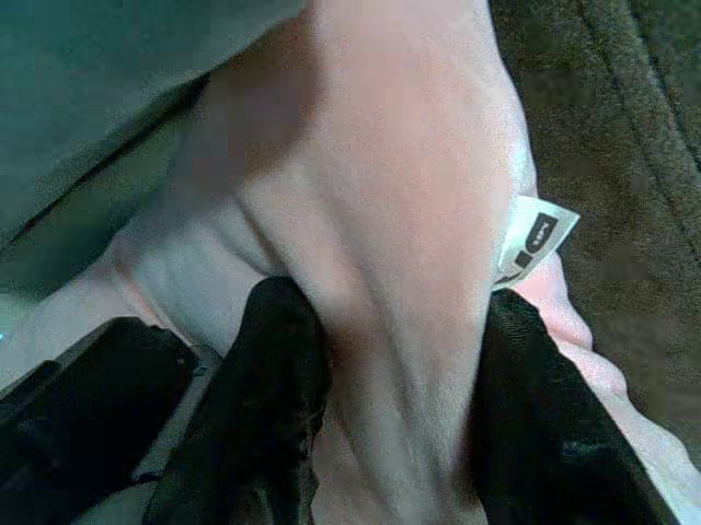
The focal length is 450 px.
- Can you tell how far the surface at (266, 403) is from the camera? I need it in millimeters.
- 64 mm.
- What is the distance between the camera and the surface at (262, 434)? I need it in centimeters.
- 6.2 cm.
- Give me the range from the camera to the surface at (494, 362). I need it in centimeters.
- 6.7 cm.
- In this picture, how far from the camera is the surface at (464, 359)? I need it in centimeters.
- 6.8 cm.
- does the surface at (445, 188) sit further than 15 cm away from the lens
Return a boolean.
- False
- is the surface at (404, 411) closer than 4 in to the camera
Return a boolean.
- True
